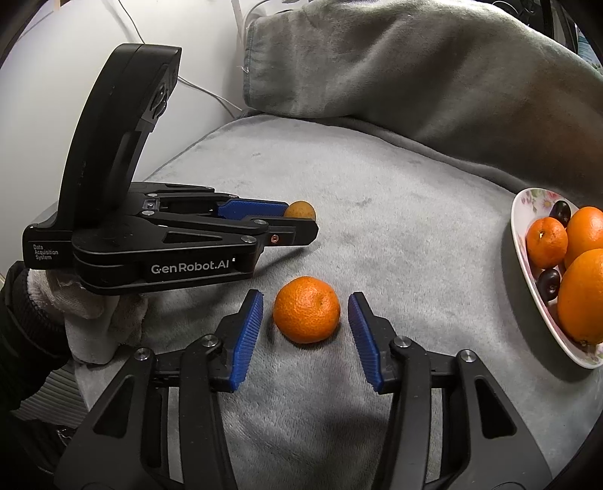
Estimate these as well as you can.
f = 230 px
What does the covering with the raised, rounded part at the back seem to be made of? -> Soft, plush fabric
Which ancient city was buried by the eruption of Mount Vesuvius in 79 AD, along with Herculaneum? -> Pompeii
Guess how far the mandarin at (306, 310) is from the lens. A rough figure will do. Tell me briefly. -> Maybe 11 cm.
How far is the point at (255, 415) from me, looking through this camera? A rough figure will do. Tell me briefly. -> Around 10 cm.
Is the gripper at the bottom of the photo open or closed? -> Open
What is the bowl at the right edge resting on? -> A grey, fuzzy cloth surface
